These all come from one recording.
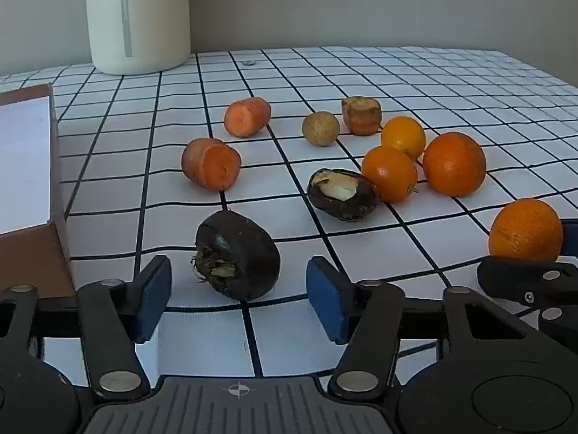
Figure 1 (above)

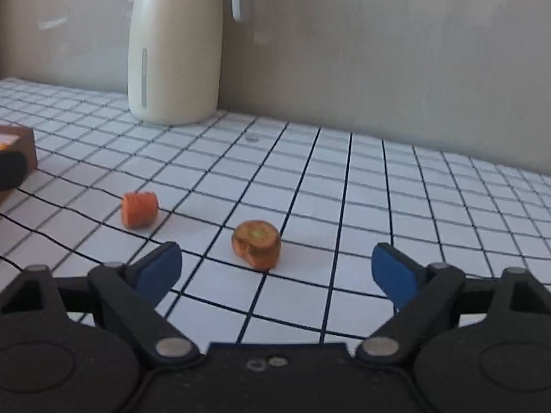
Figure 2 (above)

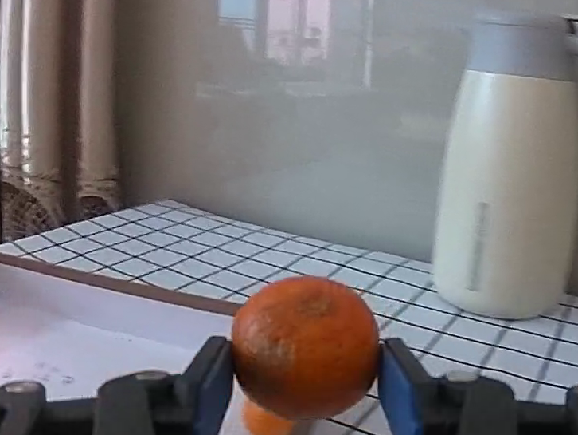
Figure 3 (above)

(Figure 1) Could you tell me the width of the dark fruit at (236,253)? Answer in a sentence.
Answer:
The true width of the dark fruit at (236,253) is 3.7 cm.
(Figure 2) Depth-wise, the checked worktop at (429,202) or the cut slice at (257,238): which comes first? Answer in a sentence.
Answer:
Of the checked worktop at (429,202) and the cut slice at (257,238), nearest the camera position is the cut slice.
